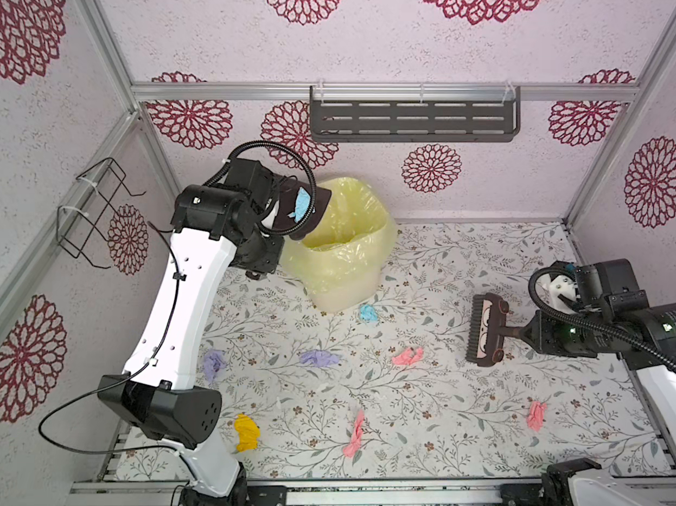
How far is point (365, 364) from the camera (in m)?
0.948
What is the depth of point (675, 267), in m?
0.885
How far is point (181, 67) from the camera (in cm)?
90.9
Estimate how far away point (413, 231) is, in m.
1.221
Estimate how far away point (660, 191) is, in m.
0.923
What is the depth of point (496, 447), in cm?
83.2
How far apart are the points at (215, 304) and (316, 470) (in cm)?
48.6
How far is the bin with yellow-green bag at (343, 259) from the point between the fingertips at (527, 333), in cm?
36.9
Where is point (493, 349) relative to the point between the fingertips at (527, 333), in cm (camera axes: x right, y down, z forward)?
-3.2, 4.5, 8.3
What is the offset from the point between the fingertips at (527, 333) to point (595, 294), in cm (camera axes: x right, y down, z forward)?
1.6, -8.5, -17.9
